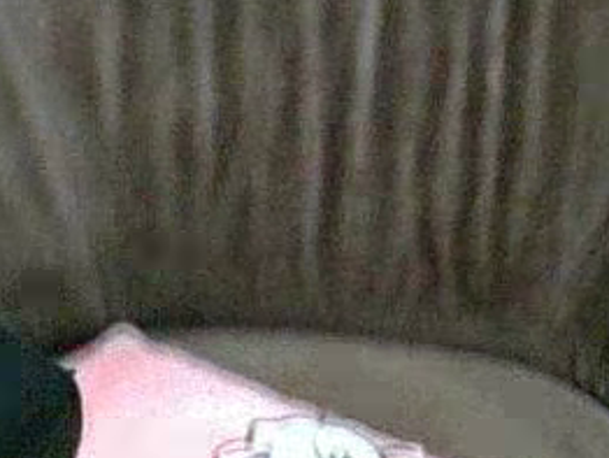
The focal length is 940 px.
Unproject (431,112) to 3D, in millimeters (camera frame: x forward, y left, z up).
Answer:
(570, -76, 69)

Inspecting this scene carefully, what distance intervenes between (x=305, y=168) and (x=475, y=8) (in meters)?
0.137

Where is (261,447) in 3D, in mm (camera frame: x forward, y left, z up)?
(460, 21, -109)

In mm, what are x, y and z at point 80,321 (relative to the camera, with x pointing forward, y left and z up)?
(610, 146, -61)

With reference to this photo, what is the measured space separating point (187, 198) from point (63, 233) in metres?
0.077

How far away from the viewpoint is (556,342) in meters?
0.633

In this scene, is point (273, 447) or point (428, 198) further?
point (428, 198)

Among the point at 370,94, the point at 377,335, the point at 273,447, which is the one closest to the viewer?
the point at 273,447

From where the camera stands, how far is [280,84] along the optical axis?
22.06 inches

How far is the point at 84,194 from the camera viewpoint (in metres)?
0.564

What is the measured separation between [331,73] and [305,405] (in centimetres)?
20.9

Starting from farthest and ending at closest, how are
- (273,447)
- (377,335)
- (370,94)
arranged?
(377,335) > (370,94) > (273,447)

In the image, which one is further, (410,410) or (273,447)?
(410,410)

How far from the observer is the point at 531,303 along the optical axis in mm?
620

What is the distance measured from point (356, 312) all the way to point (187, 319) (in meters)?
0.115

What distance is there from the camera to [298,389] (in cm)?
60.9

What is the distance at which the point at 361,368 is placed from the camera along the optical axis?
63.0 centimetres

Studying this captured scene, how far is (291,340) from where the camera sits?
0.645 metres

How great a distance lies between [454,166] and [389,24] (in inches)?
3.72

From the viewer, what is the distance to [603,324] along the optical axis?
60.6 cm

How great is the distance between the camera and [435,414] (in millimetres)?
606

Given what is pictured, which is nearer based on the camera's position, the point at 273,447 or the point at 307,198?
the point at 273,447

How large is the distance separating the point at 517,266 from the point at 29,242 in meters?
0.304
